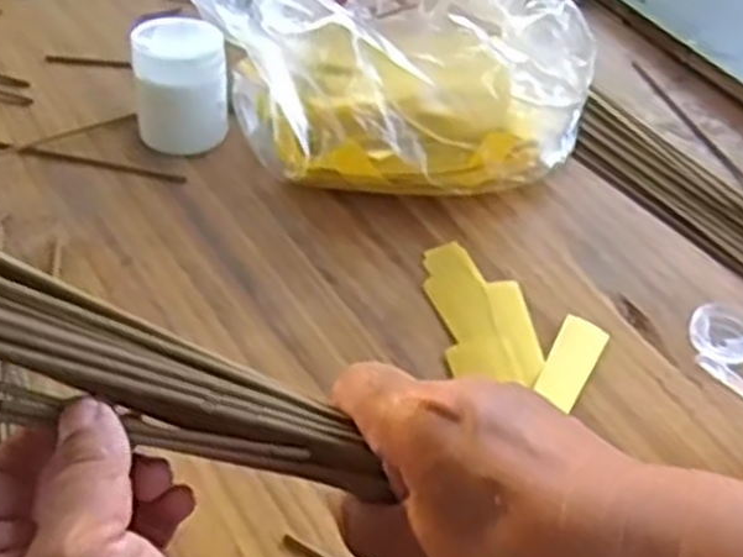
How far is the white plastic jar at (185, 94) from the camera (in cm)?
60.4
